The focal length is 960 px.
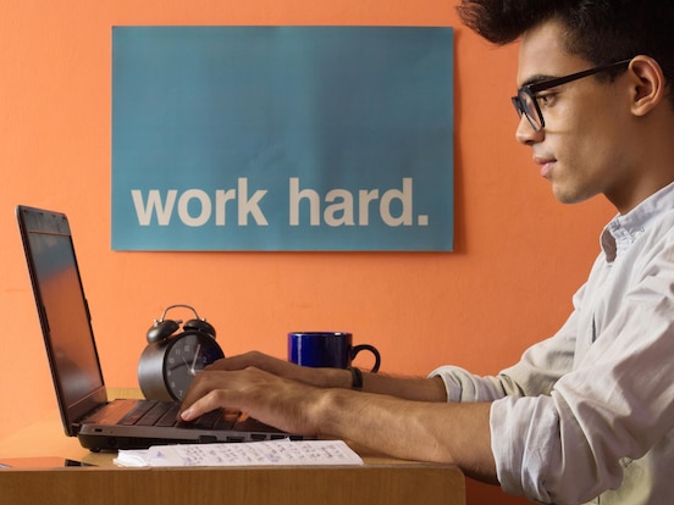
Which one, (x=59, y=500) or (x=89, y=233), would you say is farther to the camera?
(x=89, y=233)

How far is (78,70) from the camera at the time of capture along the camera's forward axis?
212 centimetres

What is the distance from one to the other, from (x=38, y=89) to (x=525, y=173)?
109 centimetres

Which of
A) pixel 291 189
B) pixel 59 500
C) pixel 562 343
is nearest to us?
pixel 59 500

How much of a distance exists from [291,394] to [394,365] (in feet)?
3.09

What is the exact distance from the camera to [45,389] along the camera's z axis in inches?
83.4

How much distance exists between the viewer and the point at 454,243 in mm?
2103

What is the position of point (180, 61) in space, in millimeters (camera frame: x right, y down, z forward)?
(-345, -421, 2103)

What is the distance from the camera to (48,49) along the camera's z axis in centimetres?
212

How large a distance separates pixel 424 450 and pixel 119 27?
141 cm

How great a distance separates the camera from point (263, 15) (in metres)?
2.11

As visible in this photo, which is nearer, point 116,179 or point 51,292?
point 51,292

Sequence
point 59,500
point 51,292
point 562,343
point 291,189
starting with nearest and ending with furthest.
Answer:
point 59,500
point 51,292
point 562,343
point 291,189

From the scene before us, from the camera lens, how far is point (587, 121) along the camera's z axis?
1234mm

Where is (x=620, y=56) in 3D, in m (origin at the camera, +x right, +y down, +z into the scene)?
(0.36, -0.25, 1.23)

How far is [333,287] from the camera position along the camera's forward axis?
2102 mm

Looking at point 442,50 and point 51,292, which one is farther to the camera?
point 442,50

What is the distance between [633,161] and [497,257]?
2.90ft

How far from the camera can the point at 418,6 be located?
83.2 inches

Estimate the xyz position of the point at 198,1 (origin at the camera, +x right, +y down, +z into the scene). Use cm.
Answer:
(-31, -55, 211)

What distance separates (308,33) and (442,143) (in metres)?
0.38

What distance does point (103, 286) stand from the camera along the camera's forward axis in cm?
211

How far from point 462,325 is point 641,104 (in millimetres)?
960
